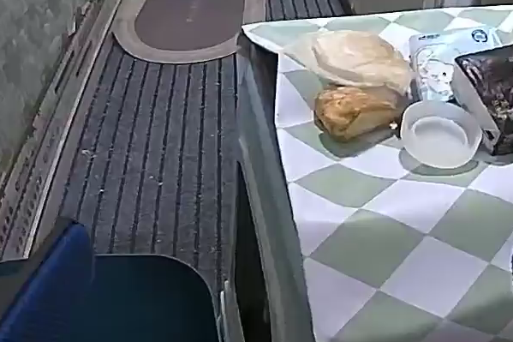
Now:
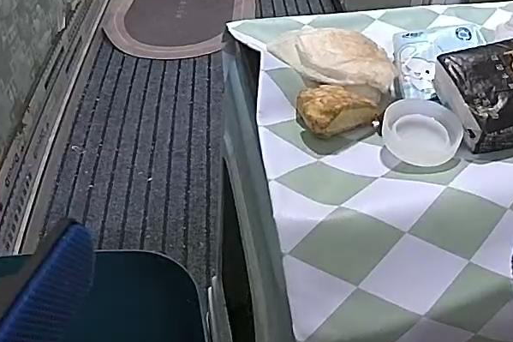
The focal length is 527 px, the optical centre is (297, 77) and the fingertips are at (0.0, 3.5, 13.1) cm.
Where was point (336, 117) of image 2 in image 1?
[354, 120]
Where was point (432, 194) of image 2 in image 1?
[452, 195]
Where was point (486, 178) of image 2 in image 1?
[506, 180]
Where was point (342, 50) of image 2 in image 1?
[359, 52]
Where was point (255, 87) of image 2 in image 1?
[272, 89]
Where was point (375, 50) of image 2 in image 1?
[392, 52]
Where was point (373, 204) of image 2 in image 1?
[394, 206]
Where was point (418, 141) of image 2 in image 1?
[437, 143]
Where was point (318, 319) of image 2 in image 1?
[339, 322]
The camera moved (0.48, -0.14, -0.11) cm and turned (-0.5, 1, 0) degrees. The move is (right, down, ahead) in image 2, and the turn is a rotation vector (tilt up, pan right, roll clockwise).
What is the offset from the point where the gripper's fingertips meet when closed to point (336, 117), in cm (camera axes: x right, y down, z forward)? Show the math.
In image 1: (354, 120)
Lens distortion: small
With the camera's turn undone = (354, 120) rotated by (0.5, -1, 0) degrees = (345, 115)
Disparity in x = 345 - 336 = 9 px, too small to triangulate
Depth by eye ≈ 25.7 cm
Right of the camera = (x - centre x) * depth / focal length = (336 - 297) * 25.7 / 527 = 1.9 cm
Down from the camera = (y - centre y) * depth / focal length = (117 - 77) * 25.7 / 527 = 2.0 cm
Offset = (right, down, depth) - fingertips = (1.9, 2.0, 25.7) - (0.0, 3.5, 13.1) = (1.9, -1.5, 12.6) cm
Would the fingertips close on that exact spot? no
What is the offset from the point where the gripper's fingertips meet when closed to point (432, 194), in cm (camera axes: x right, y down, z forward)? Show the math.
In image 1: (452, 195)
Lens distortion: too large to triangulate
Depth by eye ≈ 22.0 cm
Right of the camera ≈ 5.9 cm
Down from the camera ≈ 5.1 cm
Offset = (right, down, depth) - fingertips = (5.9, 5.1, 22.0) - (0.0, 3.5, 13.1) = (5.9, 1.6, 8.9) cm
Would the fingertips close on that exact spot? no
